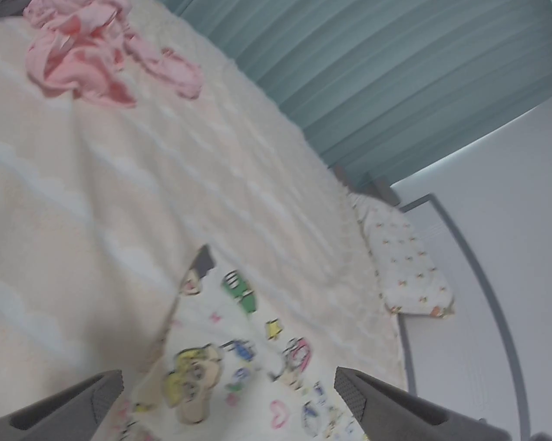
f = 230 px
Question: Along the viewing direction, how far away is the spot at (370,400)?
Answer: Approx. 0.063m

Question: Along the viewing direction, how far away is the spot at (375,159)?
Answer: Approx. 1.577m

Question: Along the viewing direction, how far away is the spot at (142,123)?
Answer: Approx. 0.230m

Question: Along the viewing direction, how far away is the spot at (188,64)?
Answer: Approx. 0.394m

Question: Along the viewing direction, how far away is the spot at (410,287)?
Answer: Approx. 0.800m

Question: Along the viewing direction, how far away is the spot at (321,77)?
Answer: Approx. 1.188m

